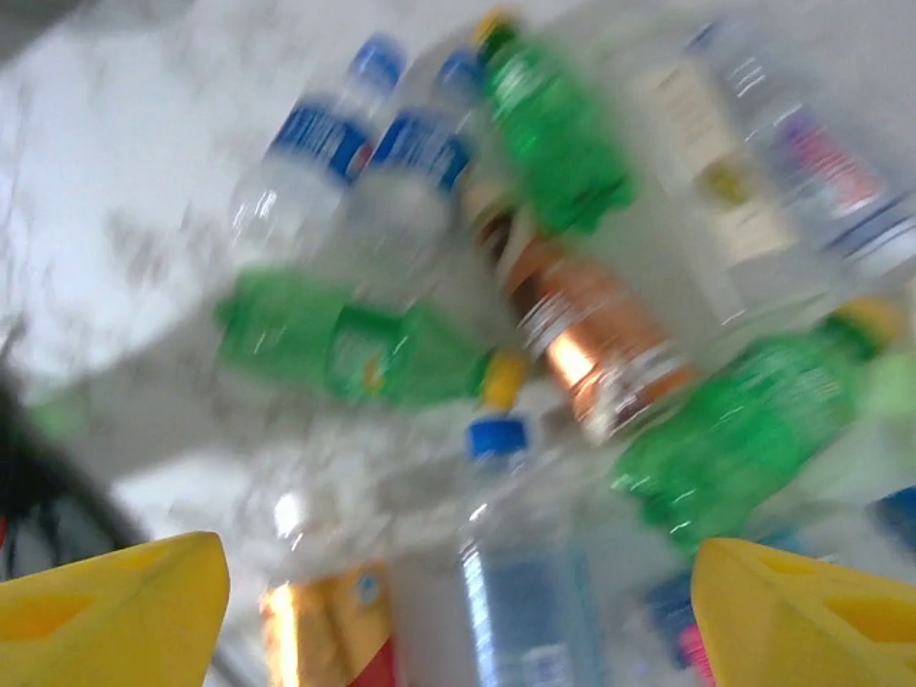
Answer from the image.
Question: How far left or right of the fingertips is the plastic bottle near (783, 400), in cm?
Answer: 14.5 centimetres to the right.

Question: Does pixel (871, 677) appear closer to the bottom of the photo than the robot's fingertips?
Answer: Yep.

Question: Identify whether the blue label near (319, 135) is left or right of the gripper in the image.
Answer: Left.

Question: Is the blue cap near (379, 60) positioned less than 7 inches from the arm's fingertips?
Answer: Nope.

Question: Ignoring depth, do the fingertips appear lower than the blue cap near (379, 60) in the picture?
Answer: Yep.

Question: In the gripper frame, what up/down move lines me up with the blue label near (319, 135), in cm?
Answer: 4.9 centimetres up.

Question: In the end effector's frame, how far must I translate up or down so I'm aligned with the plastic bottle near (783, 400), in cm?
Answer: 5.5 centimetres down.

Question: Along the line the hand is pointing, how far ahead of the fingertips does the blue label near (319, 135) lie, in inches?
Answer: 10.4 inches.

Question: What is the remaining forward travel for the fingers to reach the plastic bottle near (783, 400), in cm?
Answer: 15.2 centimetres.

